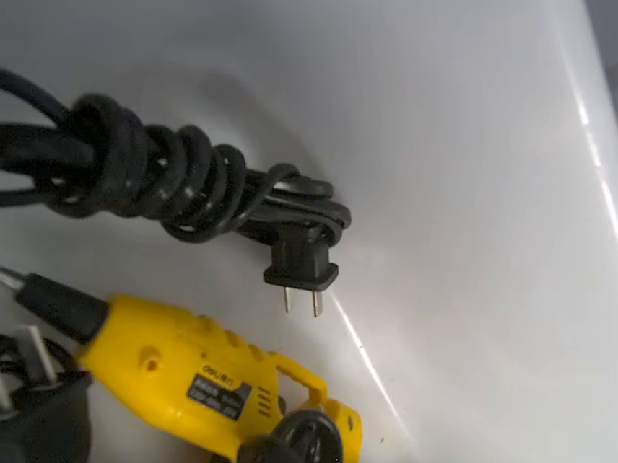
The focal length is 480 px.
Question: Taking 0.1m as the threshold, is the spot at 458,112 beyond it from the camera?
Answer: Yes

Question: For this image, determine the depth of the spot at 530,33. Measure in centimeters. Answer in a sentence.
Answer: The spot at 530,33 is at a depth of 13.1cm.

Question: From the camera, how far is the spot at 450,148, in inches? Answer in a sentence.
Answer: The range from the camera to the spot at 450,148 is 6.4in.

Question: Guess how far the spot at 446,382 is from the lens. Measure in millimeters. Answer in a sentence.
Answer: Relative to the camera, the spot at 446,382 sits at a depth of 221mm.

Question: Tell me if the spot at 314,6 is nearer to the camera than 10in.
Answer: Yes

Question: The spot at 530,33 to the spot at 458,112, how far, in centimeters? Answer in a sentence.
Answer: Going straight from the spot at 530,33 to the spot at 458,112 covers 3.0cm.

